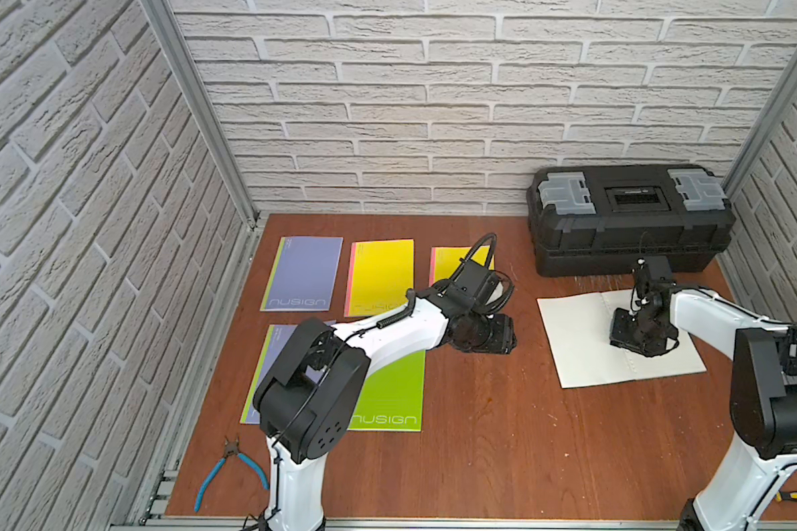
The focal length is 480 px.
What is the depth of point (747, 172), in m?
1.123
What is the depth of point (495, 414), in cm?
91.2
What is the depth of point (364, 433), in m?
0.889
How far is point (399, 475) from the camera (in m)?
0.840
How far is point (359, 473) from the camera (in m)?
0.847
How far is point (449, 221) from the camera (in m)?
1.231
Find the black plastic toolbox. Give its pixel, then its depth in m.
(597, 219), 0.990 m
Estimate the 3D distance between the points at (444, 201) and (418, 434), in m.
0.585
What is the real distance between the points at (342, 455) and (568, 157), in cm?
80.5
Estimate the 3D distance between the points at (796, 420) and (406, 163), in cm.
89.8
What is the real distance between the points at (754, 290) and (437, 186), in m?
0.777
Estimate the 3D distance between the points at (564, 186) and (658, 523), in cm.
65.6
